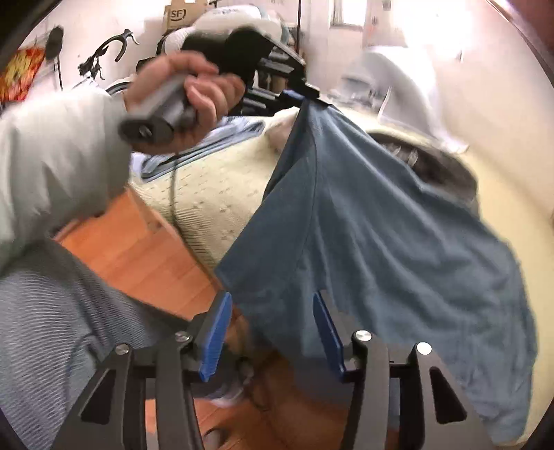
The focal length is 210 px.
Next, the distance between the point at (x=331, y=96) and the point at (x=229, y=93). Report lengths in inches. I'd say 42.0 in.
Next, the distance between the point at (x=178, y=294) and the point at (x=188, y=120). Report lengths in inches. I'd say 30.1 in.
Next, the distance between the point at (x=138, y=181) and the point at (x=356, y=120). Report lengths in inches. I'd say 31.6 in.
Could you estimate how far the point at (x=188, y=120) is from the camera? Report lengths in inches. About 5.4 in.
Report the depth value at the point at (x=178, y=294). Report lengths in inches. Maybe 30.1 in.
